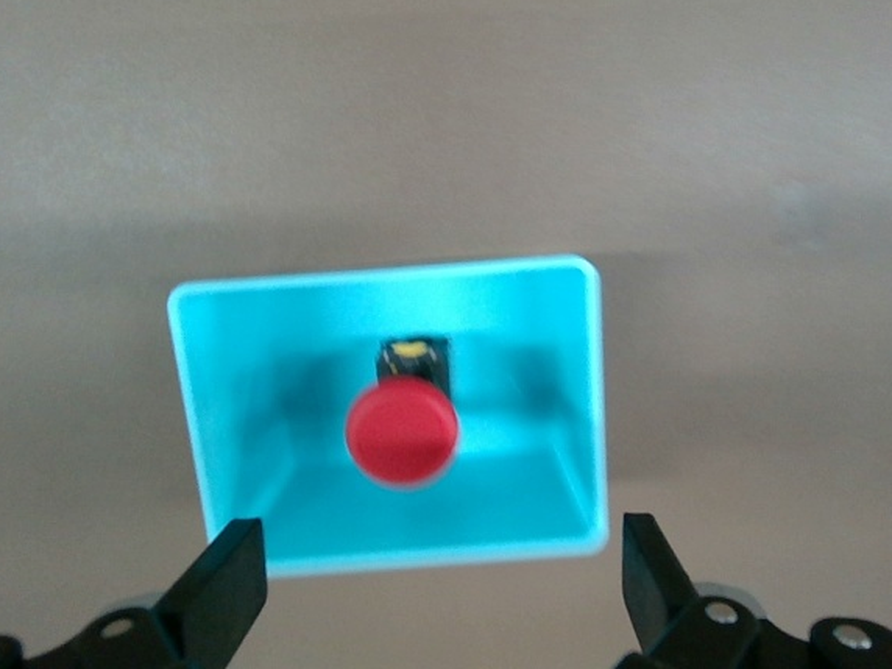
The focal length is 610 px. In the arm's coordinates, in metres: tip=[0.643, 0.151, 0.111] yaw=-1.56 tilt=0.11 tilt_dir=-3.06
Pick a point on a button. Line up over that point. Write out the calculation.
Button: at (401, 435)
Where the gripper would land: (454, 458)
Gap right in the image: about -0.018 m
Gap up in the image: about 0.009 m
Image right, in the arm's axes = (cos(yaw), sin(yaw)) = (cos(-1.56), sin(-1.56)) = (0.011, -1.000)
Image up, in the arm's axes = (-sin(yaw), cos(yaw)) = (1.000, 0.011)
Move = gap right * image right + gap up * image up = -0.018 * (0.011, -1.000) + 0.009 * (1.000, 0.011) = (0.009, 0.018) m
New position = tip + move = (0.643, 0.151) + (0.009, 0.018) = (0.652, 0.169) m
Distance to move = sqrt(0.009^2 + 0.018^2) = 0.02012 m
Lined up before moving (within 0.02 m)? 0.02012 >= 0.02, so no
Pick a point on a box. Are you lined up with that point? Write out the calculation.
Box: at (192, 389)
Where the gripper would land: (454, 458)
Gap right in the image: about -0.091 m
Gap up in the image: about 0.025 m
Image right, in the arm's axes = (cos(yaw), sin(yaw)) = (cos(-1.56), sin(-1.56)) = (0.011, -1.000)
Image up, in the arm's axes = (-sin(yaw), cos(yaw)) = (1.000, 0.011)
Move = gap right * image right + gap up * image up = -0.091 * (0.011, -1.000) + 0.025 * (1.000, 0.011) = (0.024, 0.091) m
New position = tip + move = (0.643, 0.151) + (0.024, 0.091) = (0.667, 0.242) m
Distance to move = sqrt(0.024^2 + 0.091^2) = 0.094 m
Lined up (within 0.02 m)? 0.094 >= 0.02, so no
